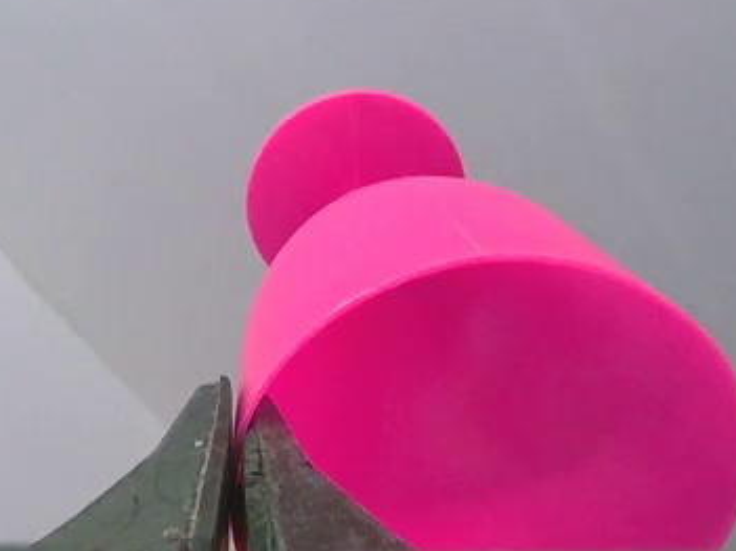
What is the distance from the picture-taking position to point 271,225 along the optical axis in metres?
0.28

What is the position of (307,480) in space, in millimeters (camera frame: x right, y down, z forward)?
(-7, 25, 100)

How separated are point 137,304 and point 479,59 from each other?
0.28 metres

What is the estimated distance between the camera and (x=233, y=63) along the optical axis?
1.599 ft

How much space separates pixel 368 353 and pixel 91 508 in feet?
0.33

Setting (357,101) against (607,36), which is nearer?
(357,101)

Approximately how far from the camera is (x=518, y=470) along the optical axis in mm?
178

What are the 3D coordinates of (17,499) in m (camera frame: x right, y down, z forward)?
(-0.215, 0.139, 0.478)

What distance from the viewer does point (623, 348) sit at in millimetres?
159

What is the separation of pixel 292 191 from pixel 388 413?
115 mm

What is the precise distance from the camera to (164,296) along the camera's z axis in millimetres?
568

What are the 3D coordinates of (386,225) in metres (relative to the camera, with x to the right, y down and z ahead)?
(0.003, -0.009, 0.146)

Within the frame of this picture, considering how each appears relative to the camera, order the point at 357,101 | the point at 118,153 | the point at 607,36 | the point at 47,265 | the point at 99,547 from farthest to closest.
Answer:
the point at 47,265 → the point at 118,153 → the point at 607,36 → the point at 357,101 → the point at 99,547

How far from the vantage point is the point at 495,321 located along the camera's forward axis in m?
0.18

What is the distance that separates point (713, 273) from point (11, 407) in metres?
0.45

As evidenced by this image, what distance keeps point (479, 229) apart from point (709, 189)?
422mm

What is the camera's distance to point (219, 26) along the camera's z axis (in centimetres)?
47.7

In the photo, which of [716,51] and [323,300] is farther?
[716,51]

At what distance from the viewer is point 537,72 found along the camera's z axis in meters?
0.48

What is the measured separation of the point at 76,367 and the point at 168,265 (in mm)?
104

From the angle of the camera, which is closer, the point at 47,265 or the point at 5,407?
the point at 5,407

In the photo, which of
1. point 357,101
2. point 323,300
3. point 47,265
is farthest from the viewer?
point 47,265

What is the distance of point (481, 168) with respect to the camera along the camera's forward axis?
51.6 cm
